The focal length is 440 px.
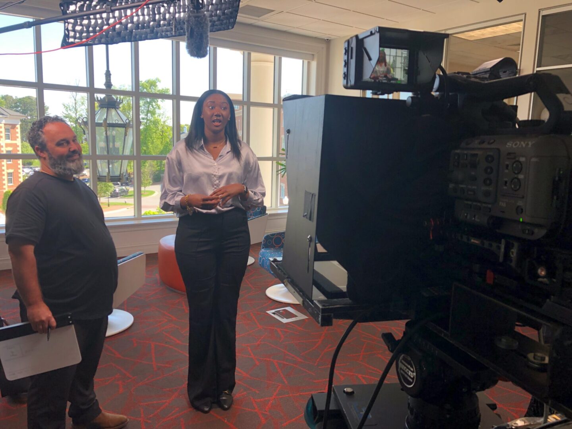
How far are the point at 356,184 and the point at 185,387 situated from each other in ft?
6.23

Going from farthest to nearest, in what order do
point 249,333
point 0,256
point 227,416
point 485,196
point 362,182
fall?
1. point 0,256
2. point 249,333
3. point 227,416
4. point 362,182
5. point 485,196

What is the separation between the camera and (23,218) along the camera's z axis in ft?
4.97

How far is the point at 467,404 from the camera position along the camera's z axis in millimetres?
924

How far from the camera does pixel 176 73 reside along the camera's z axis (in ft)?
17.1

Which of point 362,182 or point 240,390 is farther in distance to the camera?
point 240,390

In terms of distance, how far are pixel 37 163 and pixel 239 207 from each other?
3.60m

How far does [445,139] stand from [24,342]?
1.53 m

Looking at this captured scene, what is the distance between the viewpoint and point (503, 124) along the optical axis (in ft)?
2.79

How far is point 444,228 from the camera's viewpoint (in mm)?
841

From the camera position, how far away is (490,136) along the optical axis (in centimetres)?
74

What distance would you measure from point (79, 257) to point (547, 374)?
5.11 ft

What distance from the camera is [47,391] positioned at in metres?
1.59

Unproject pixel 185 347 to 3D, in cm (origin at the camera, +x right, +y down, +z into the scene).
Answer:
(-64, 84, 277)

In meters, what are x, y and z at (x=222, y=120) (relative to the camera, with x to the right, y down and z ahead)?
(-0.29, -0.43, 2.01)

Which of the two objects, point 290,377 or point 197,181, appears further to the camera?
point 290,377

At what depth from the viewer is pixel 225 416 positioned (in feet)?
6.81

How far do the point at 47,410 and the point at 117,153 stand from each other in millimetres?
3815

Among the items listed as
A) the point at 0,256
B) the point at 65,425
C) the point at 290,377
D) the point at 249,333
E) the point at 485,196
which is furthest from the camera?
the point at 0,256

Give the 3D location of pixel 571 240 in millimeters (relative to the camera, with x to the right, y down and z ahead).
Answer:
(412, 37, 629)

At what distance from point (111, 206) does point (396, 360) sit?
4.76 meters

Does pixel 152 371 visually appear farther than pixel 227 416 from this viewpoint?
Yes

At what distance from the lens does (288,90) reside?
624 centimetres
